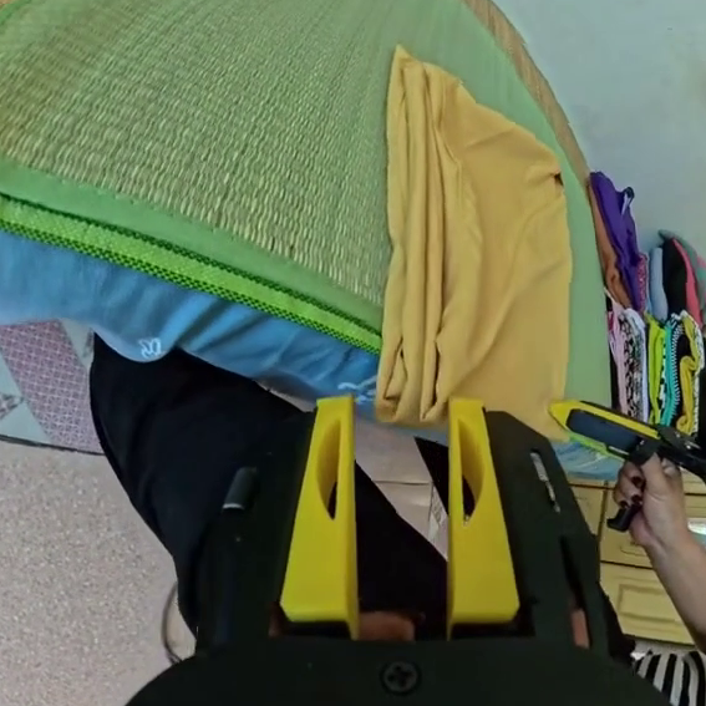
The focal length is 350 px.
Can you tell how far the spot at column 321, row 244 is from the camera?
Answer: The depth of the spot at column 321, row 244 is 238 millimetres.
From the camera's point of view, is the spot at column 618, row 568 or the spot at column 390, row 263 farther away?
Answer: Of the two, the spot at column 390, row 263 and the spot at column 618, row 568, the farther is the spot at column 618, row 568.
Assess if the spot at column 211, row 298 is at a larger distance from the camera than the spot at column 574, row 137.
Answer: Nope.
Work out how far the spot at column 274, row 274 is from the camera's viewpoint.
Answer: The camera's distance to the spot at column 274, row 274 comes out to 209 millimetres.
